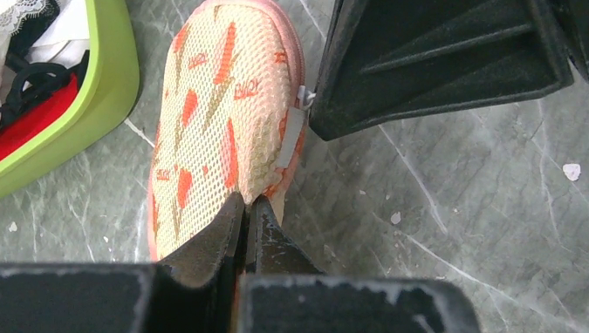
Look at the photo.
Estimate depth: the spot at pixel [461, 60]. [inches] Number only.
4.5
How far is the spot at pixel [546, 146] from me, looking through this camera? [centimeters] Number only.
24.4
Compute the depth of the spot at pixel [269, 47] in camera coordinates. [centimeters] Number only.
14.5
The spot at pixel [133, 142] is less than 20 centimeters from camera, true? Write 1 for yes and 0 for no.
0
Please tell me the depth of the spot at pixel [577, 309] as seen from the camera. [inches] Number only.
9.1
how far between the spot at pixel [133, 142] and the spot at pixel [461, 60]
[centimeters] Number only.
30.9
